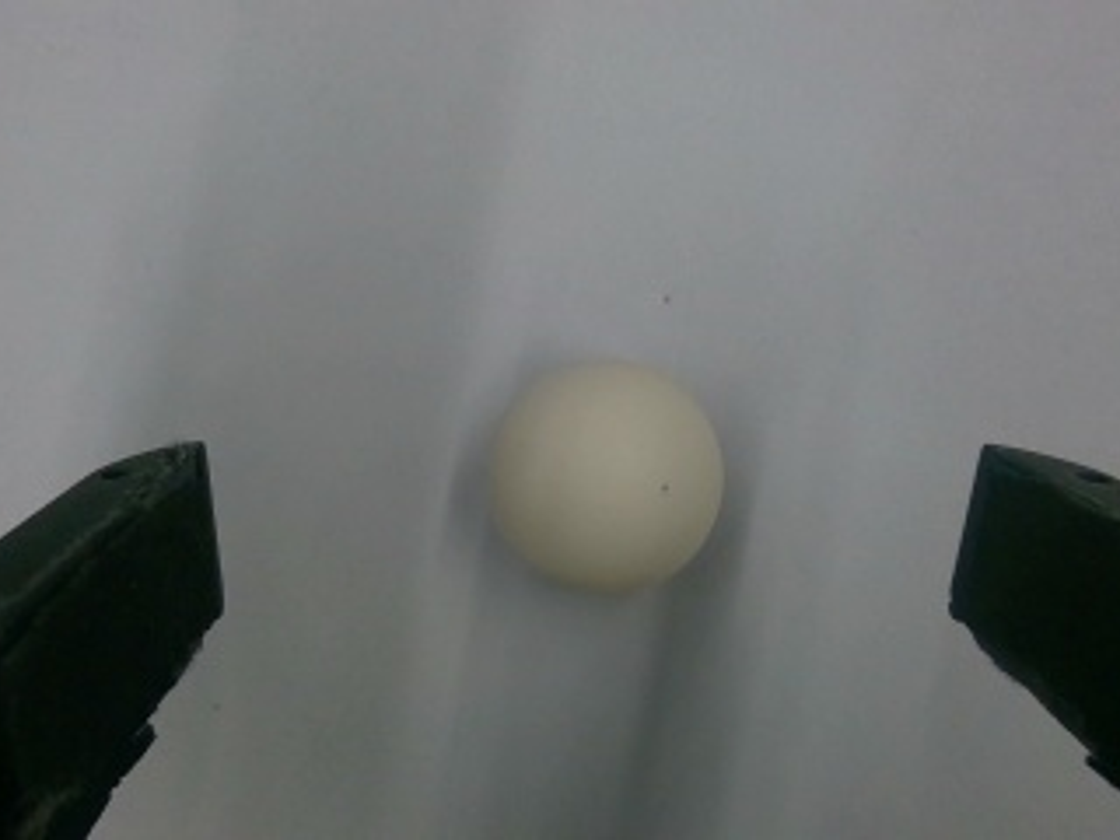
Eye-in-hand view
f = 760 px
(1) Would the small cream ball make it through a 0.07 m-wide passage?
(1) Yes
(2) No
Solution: (1) Yes
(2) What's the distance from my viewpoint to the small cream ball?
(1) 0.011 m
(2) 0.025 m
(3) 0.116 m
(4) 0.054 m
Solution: (3) 0.116 m
